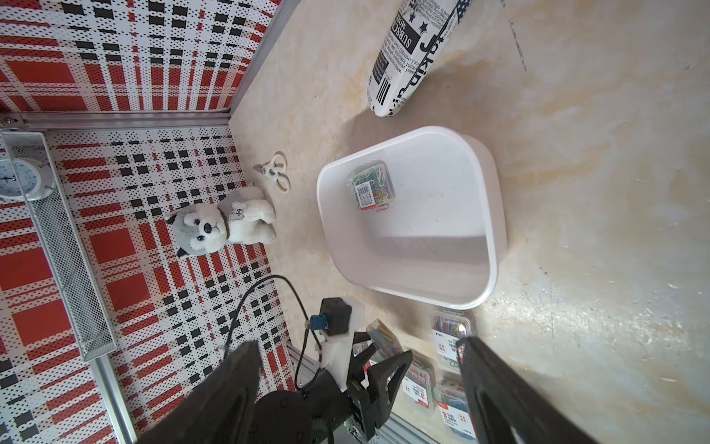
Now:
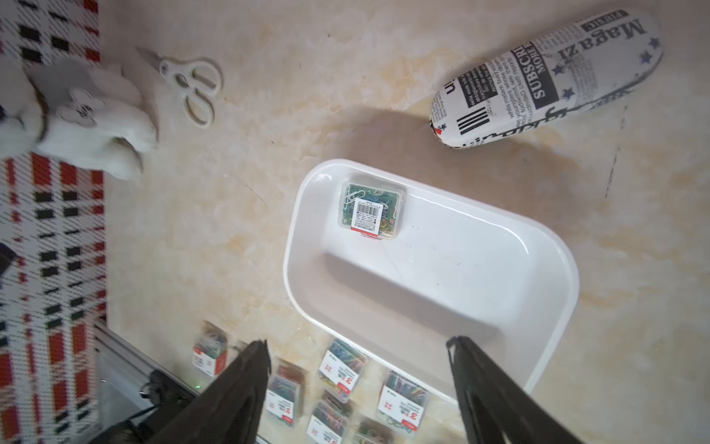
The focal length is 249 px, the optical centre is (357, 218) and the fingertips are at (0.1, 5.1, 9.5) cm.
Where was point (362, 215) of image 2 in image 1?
[362, 195]
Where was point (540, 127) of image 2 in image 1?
[440, 57]
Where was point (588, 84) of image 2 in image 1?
[432, 10]
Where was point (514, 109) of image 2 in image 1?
[399, 64]
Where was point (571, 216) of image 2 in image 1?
[506, 106]
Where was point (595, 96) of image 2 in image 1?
[447, 11]
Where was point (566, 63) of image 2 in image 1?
[414, 8]
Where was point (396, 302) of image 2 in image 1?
[418, 252]
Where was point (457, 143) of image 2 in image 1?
[385, 111]
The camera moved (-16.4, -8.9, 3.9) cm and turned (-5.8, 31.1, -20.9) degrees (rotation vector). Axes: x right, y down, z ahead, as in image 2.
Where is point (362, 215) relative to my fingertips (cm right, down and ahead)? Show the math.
Same point in image 1: (362, 195)
Lens distortion: small
With the camera's turn undone = (362, 195) rotated by (5.8, -31.1, 20.9) degrees = (231, 140)
Shift in x = 231 - 362 = -131 px
Pixels from centre = 231 - 357 = -126 px
Depth = (focal length × move right - pixels from centre × move ahead) / shift = (249 × (-16.4) - (-126) × 3.9) / (-131) = (-4083.6 - (-491.4)) / (-131) = -3592.2 / (-131) = 27.4 cm
Right of the camera = (x - centre x) × depth / focal length = (362 - 357) × 27.4 / 249 = 0.6 cm
Down from the camera = (y - centre y) × depth / focal length = (215 - 218) × 27.4 / 249 = -0.3 cm
Offset = (right, down, depth) - fingertips = (0.6, -0.3, 27.4) - (0.1, 5.1, 9.5) = (0.5, -5.4, 17.9) cm
Between the fingers? no
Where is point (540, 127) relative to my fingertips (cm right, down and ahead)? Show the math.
Same point in image 1: (440, 57)
Lens distortion: small
With the camera's turn undone = (440, 57) rotated by (5.8, -31.1, 20.9) degrees = (361, 52)
Shift in x = 361 - 540 = -179 px
Pixels from centre = 361 - 357 = 4 px
Depth = (focal length × move right - pixels from centre × move ahead) / shift = (249 × (-16.4) - 4 × 3.9) / (-179) = (-4083.6 - 15.6) / (-179) = -4099.2 / (-179) = 22.9 cm
Right of the camera ≈ 16.8 cm
Down from the camera ≈ -7.8 cm
Offset = (right, down, depth) - fingertips = (16.8, -7.8, 22.9) - (0.1, 5.1, 9.5) = (16.7, -12.9, 13.4) cm
Between the fingers? no
